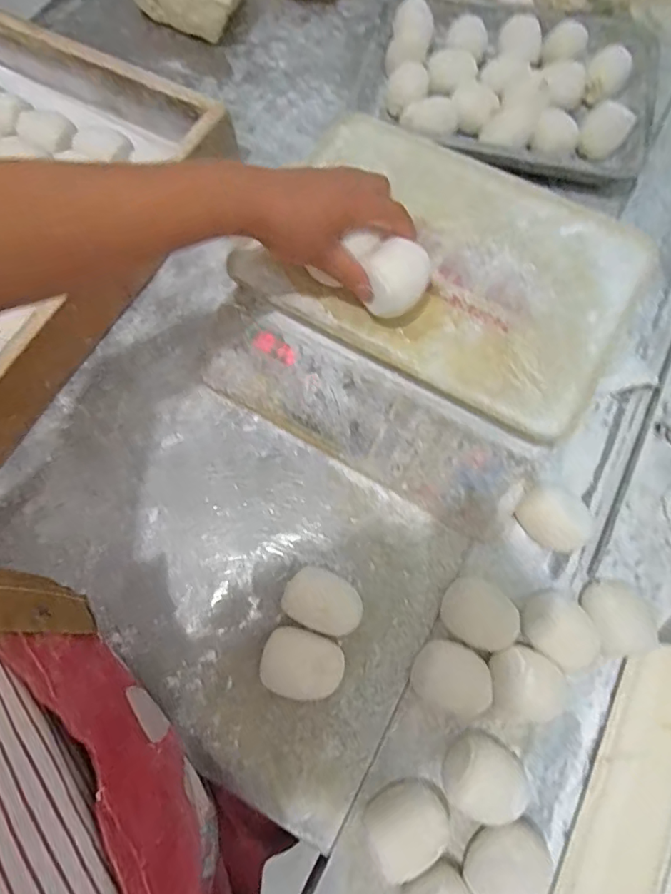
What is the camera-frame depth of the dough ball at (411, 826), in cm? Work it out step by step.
Edge pixels: (404, 778), (404, 884)
Actual size across the line of sight ≈ 8.2 cm
Size in pixels = 884 − 778 = 106 px
Focal length ≈ 490 px
Depth = focal length × actual size ÷ size in pixels = 490 × 8.2 ÷ 106 = 37.9 cm
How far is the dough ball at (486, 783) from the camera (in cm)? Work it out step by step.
Edge pixels: (485, 732), (485, 826)
Actual size across the line of sight ≈ 7.5 cm
Size in pixels = 826 − 732 = 94 px
Depth = focal length × actual size ÷ size in pixels = 490 × 7.5 ÷ 94 = 39.1 cm
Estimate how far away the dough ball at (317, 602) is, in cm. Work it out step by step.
Edge pixels: (286, 583), (361, 621)
Actual size across the line of sight ≈ 7.4 cm
Size in pixels = √((361 − 286)² + (621 − 583)²) = 84 px
Depth = focal length × actual size ÷ size in pixels = 490 × 7.4 ÷ 84 = 43.2 cm
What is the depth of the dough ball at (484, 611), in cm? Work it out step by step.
Edge pixels: (439, 614), (519, 614)
Actual size across the line of sight ≈ 7.1 cm
Size in pixels = 519 − 439 = 80 px
Depth = focal length × actual size ÷ size in pixels = 490 × 7.1 ÷ 80 = 43.5 cm
